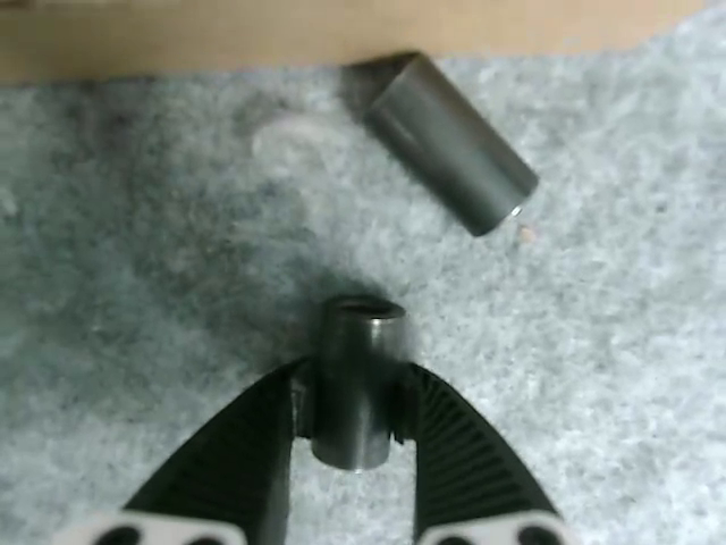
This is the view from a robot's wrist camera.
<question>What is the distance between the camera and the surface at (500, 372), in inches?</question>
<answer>about 5.8 in</answer>
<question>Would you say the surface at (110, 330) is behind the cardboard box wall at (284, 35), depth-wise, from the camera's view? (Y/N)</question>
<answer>Y</answer>
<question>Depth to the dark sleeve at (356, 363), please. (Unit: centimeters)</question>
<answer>about 11.4 cm</answer>
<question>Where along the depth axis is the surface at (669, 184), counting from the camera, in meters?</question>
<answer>about 0.138 m</answer>
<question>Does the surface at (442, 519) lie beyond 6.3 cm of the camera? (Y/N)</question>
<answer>Y</answer>
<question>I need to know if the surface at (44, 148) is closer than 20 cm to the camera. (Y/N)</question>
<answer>Y</answer>
